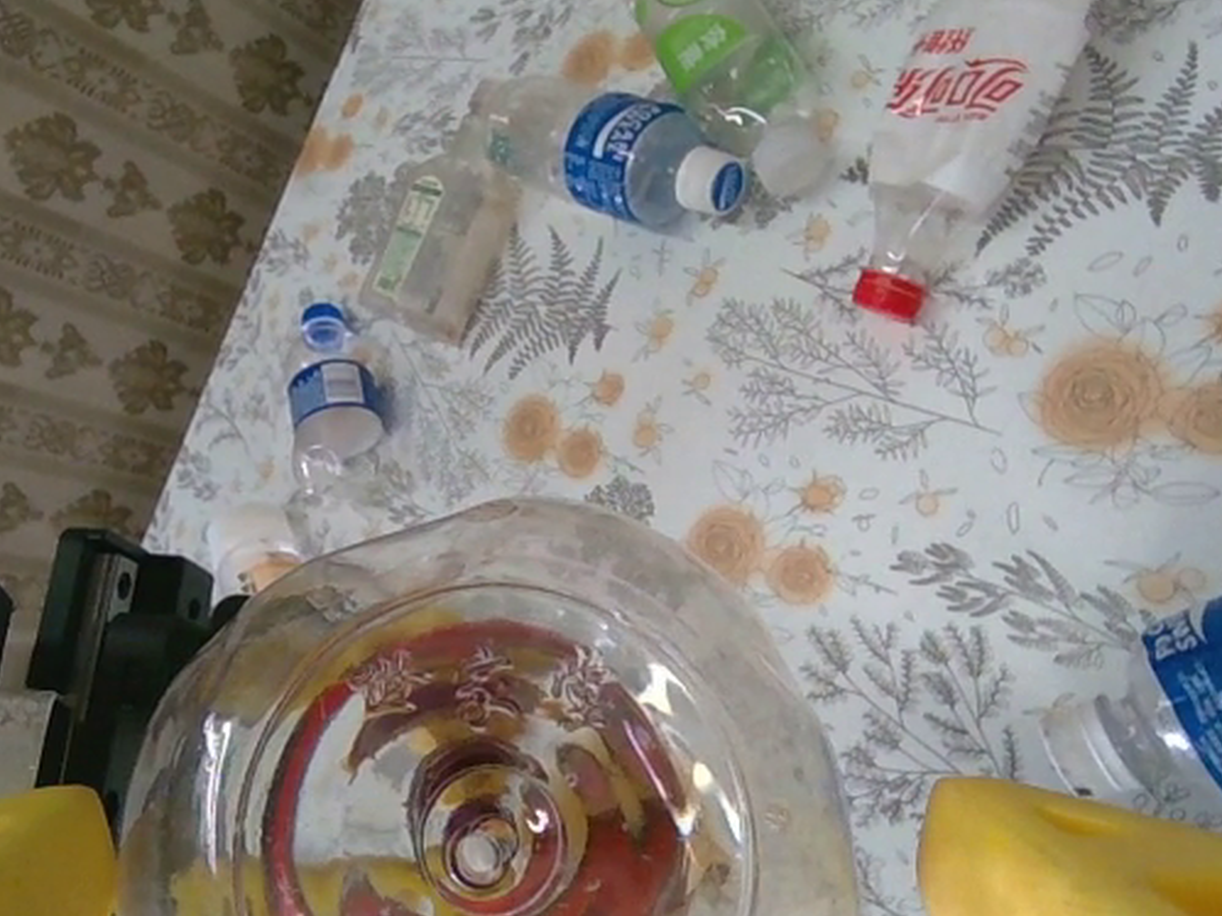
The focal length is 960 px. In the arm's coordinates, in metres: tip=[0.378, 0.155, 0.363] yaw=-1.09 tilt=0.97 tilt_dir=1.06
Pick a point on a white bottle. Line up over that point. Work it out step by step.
White bottle: pixel (978, 50)
Spot straight below the gripper: (1094, 782)
Gap right in the picture ≈ 0.021 m, after correcting for the viewing angle (in raw pixels, the point is left of the landing spot)
Gap up in the picture ≈ 0.288 m
Picture right, in the arm's axes = (cos(yaw), sin(yaw)) = (cos(-1.09), sin(-1.09)) = (0.462, -0.887)
Picture up, in the arm's axes = (-sin(yaw), cos(yaw)) = (0.887, 0.462)
Move = gap right * picture right + gap up * picture up = 0.021 * (0.462, -0.887) + 0.288 * (0.887, 0.462) = (0.265, 0.114) m
Target = tip + move = (0.378, 0.155) + (0.265, 0.114) = (0.643, 0.269) m
Distance to move = sqrt(0.265^2 + 0.114^2) = 0.288 m
Lined up before the move (within 0.02 m)? 0.288 >= 0.02, so no
